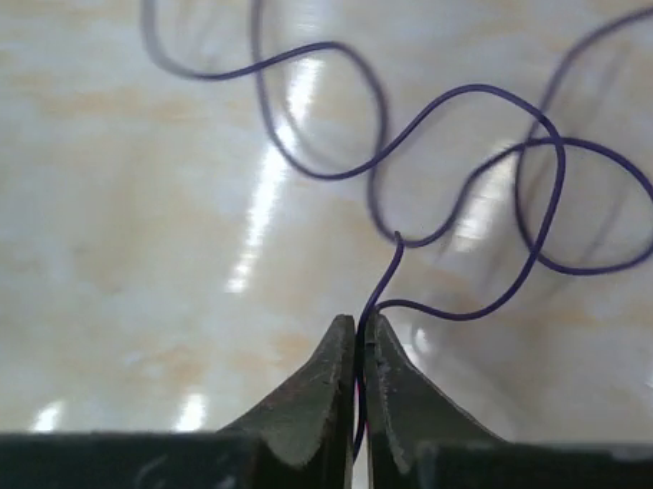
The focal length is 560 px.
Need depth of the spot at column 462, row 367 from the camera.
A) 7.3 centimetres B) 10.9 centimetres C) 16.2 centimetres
C
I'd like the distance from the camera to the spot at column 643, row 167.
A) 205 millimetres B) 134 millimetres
B
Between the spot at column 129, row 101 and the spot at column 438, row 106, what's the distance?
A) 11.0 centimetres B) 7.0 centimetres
A
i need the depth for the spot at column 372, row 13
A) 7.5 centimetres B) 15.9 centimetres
B
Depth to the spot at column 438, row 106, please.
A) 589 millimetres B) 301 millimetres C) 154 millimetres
C
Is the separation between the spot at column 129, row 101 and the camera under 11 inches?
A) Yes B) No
A
